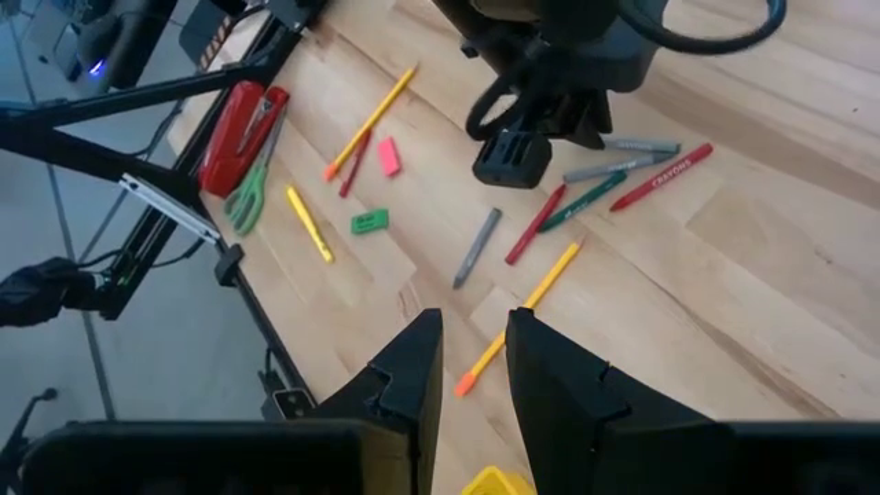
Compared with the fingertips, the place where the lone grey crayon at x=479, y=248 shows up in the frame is higher.
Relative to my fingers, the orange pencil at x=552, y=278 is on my right.
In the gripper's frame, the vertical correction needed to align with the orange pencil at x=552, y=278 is 0.103 m down.
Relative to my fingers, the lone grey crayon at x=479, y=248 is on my right.
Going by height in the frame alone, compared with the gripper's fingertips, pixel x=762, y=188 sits higher.
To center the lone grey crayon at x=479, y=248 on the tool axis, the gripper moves 0.030 m to the right and 0.093 m down.
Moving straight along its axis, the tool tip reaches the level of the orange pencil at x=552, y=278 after 0.259 m.
